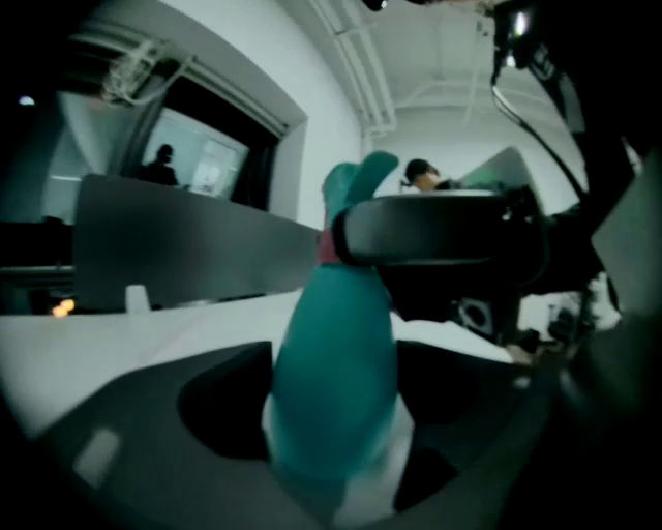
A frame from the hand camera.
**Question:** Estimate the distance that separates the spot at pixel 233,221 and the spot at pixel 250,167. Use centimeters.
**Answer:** 81.2cm

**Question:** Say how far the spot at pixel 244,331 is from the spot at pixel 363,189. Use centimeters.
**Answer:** 27.5cm

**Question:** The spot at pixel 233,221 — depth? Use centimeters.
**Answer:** 33.4cm

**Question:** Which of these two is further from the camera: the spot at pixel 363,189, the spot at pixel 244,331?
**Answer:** the spot at pixel 244,331

